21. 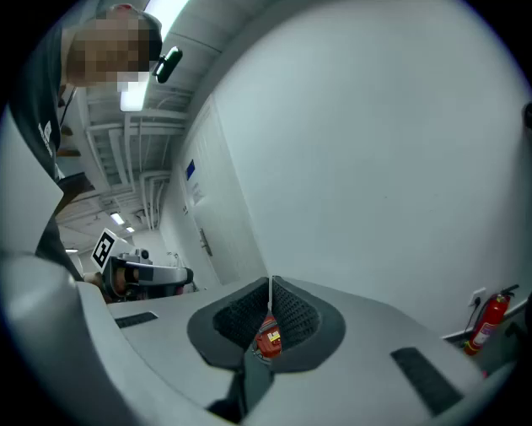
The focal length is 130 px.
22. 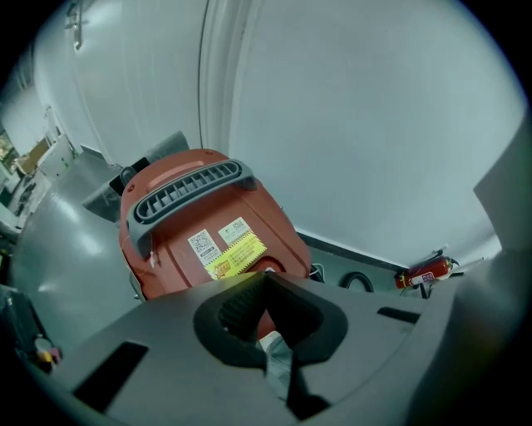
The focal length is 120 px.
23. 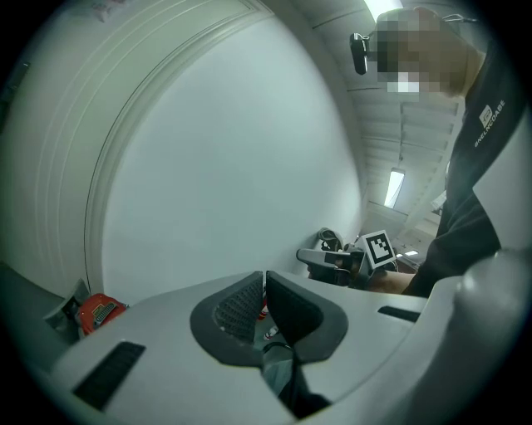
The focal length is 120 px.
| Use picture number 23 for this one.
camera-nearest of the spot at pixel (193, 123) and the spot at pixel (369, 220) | the spot at pixel (193, 123) |
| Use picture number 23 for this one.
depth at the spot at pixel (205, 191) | 54.1 cm |
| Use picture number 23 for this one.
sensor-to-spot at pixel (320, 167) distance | 96.8 cm |
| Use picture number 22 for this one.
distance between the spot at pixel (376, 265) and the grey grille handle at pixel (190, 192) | 97.3 cm |
